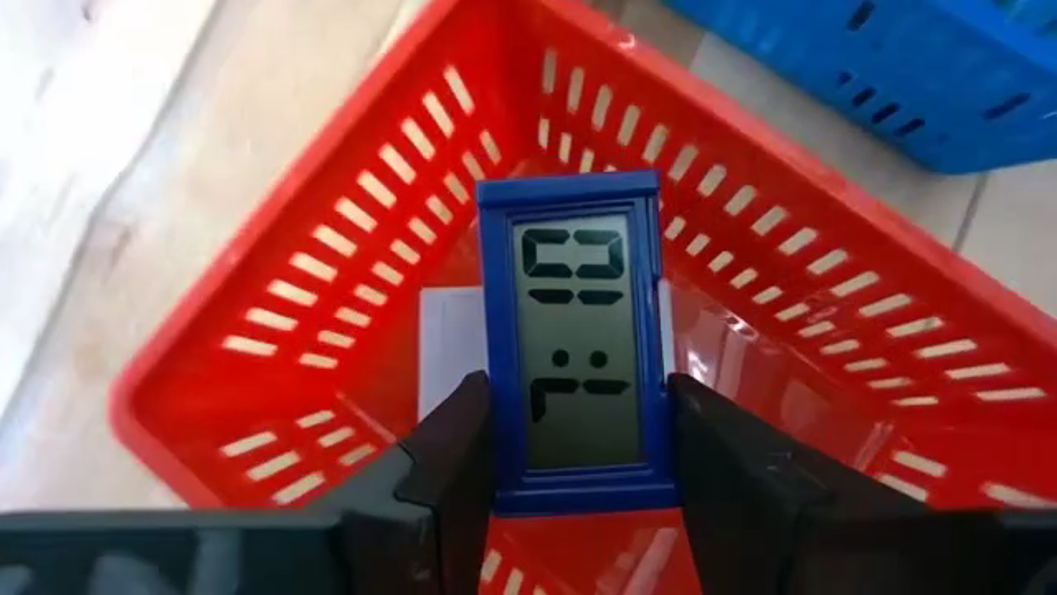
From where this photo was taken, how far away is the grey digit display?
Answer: 99 mm
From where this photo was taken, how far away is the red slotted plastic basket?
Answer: 121 mm
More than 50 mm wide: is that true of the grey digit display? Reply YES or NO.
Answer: NO
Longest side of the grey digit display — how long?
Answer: 45 mm
